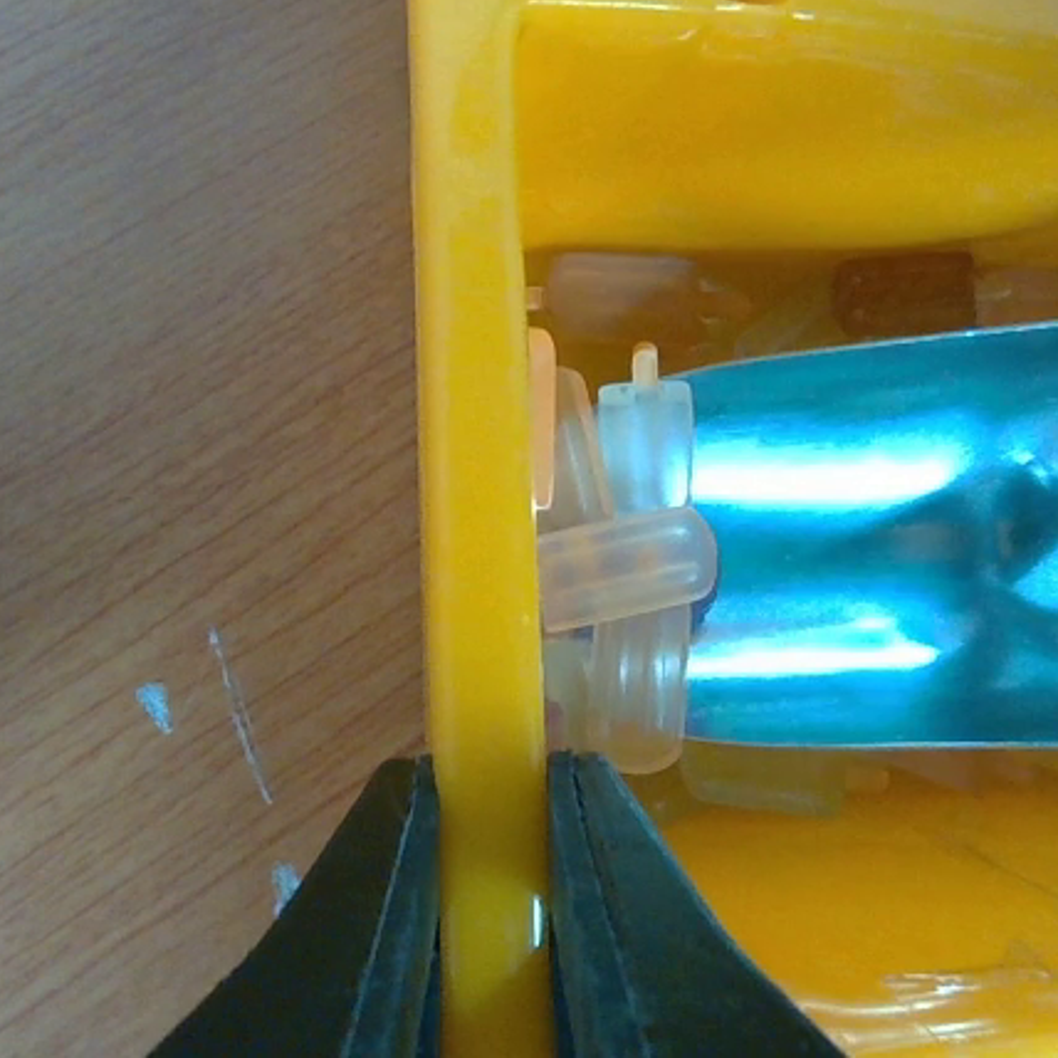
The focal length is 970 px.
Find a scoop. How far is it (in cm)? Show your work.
Position in the image: (1002, 537)
Opposite edges: (987, 333), (990, 746)
Size in pixels = √((990 − 987)² + (746 − 333)²) = 413 px
True size ≈ 6.2 cm
Distance from the camera = focal length × true size ÷ size in pixels = 970 × 6.2 ÷ 413 = 14.6 cm
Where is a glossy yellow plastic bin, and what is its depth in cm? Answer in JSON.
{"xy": [787, 107], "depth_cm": 12.5}
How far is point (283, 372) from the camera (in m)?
0.162
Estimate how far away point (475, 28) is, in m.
0.097
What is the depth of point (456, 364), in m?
0.091
